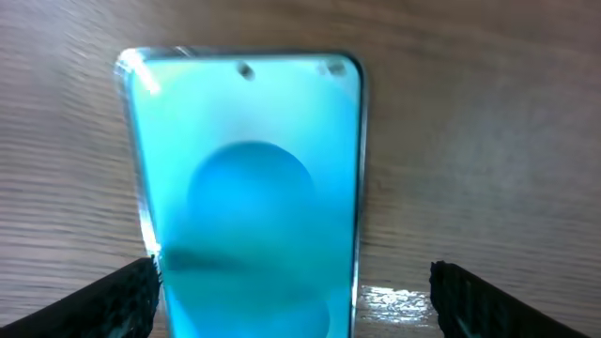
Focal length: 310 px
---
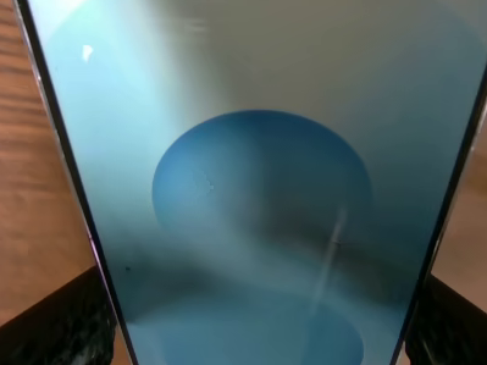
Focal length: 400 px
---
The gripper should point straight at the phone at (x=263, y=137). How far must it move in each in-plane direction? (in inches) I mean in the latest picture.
0.0 inches to the right, then 1.8 inches up
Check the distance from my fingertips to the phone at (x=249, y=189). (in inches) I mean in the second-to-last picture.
~1.3 inches
